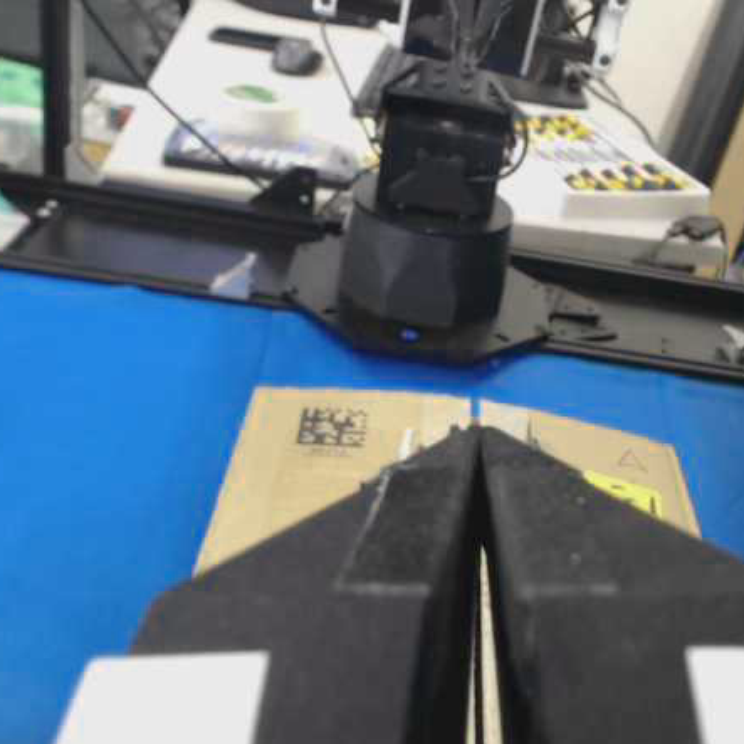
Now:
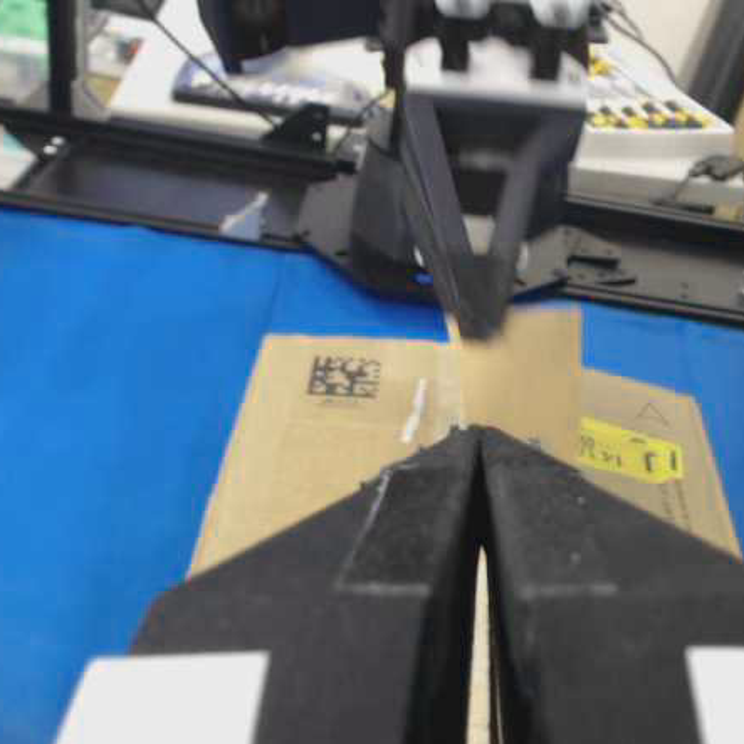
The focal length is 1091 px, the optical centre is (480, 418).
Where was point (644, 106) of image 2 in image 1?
[623, 169]
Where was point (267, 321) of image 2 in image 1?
[256, 376]
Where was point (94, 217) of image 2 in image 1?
[86, 277]
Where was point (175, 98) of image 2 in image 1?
[165, 162]
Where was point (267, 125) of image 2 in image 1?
[256, 188]
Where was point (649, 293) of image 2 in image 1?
[629, 348]
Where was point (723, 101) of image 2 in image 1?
[701, 166]
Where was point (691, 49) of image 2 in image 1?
[669, 116]
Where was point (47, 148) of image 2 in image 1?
[41, 211]
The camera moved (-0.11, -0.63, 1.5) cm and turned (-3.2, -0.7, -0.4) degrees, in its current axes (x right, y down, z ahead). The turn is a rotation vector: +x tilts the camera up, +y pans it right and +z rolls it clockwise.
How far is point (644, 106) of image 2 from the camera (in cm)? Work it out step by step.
Same point in image 1: (623, 169)
Lens distortion: small
Without the rotation = (623, 169) rotated by (3.2, 0.7, 0.4) degrees = (641, 105)
Shift in x = 641 - 644 = -3 px, too small to triangulate
Estimated depth ~ 129.8 cm
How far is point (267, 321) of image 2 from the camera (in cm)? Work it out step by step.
Same point in image 1: (256, 376)
Lens distortion: small
Without the rotation = (256, 376) rotated by (3.2, 0.7, 0.4) degrees = (270, 313)
Shift in y = 313 - 321 = -8 px, too small to triangulate
Estimated depth ~ 73.7 cm
